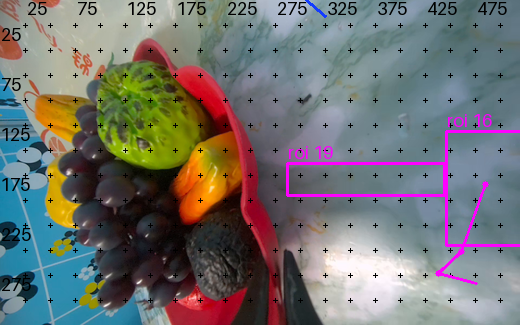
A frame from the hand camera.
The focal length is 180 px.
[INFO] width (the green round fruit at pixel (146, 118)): 7 centimetres
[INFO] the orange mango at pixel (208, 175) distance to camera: 10 centimetres
